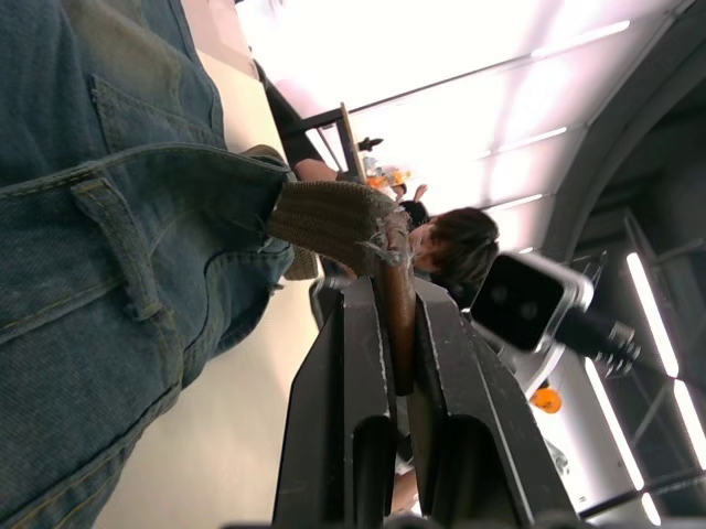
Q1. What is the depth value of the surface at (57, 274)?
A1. It's about 14.8 centimeters away.

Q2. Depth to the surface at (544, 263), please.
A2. I'd estimate 22.2 centimeters.

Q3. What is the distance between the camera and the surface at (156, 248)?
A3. Its depth is about 19.8 centimeters.

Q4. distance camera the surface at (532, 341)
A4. 21.0 centimeters from the camera.

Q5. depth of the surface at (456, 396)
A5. Close to 6.2 centimeters.

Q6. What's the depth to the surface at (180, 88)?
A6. Its depth is about 29.2 centimeters.

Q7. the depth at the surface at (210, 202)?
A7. Maybe 22.9 centimeters.

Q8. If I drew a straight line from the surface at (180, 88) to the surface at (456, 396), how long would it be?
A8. Around 29.6 centimeters, point to point.

